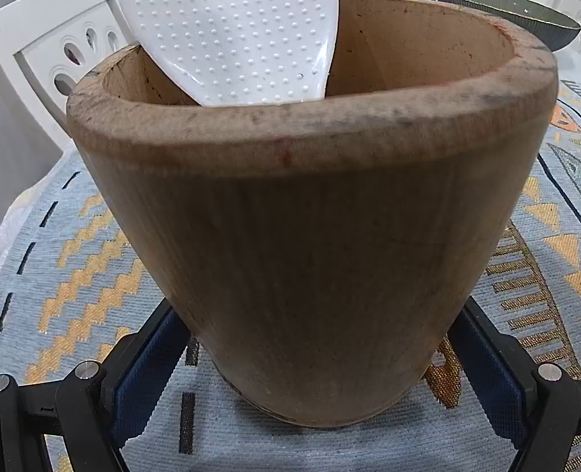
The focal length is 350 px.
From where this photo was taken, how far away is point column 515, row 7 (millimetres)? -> Its depth is about 449 millimetres.
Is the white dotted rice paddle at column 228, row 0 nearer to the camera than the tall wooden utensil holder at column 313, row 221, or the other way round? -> That's the tall wooden utensil holder.
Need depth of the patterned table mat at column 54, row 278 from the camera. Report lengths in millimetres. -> Its depth is about 175 millimetres.
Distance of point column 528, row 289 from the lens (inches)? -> Approximately 5.7 inches.
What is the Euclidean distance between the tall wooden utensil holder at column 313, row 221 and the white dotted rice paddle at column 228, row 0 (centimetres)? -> It's about 7.8 centimetres.
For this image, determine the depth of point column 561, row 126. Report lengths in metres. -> Estimated at 0.253 metres.
